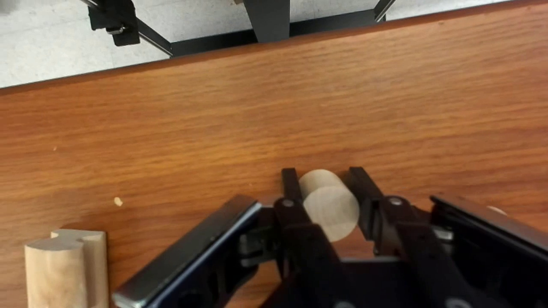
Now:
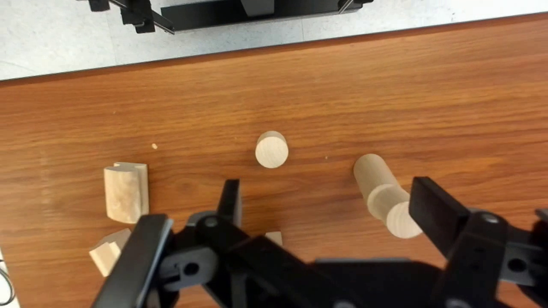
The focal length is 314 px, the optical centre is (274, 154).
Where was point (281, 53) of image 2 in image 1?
[322, 42]
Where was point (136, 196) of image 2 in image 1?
[79, 292]
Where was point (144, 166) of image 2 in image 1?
[99, 235]
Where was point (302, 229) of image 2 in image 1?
out of view
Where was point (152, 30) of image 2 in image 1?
[136, 41]
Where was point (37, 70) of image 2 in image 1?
hidden
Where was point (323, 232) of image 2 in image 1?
out of view
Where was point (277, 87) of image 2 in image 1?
[317, 99]
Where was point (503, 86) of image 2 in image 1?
out of view
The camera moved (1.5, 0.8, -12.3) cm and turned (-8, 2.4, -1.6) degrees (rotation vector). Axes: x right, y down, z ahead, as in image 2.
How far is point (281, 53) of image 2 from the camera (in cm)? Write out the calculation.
Match in image 1: (322, 42)
Lens distortion: small
With the camera's turn undone = (322, 42) rotated by (8, -2.4, 1.6) degrees = (315, -8)
Parallax in y = -8 − 53 = -61 px
Pixels from centre = -8 − 154 = -162 px
Depth = (focal length × move down − pixels from centre × move ahead) ÷ parallax = (314 × 0.8 − (-162) × (-12.3)) ÷ (-61) = (251.2 − 1992.6) ÷ (-61) = -1741.4 ÷ (-61) = 28.5 cm
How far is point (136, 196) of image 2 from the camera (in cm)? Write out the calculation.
Match in image 1: (79, 292)
Lens distortion: small
With the camera's turn undone = (79, 292) rotated by (8, -2.4, 1.6) degrees = (67, 240)
Parallax in x = 67 − 136 = -69 px
Pixels from centre = 67 − 274 = -207 px
Depth = (focal length × move right − pixels from centre × move ahead) ÷ parallax = (314 × 1.5 − (-207) × (-12.3)) ÷ (-69) = (471 − 2546.1) ÷ (-69) = -2075.1 ÷ (-69) = 30.1 cm
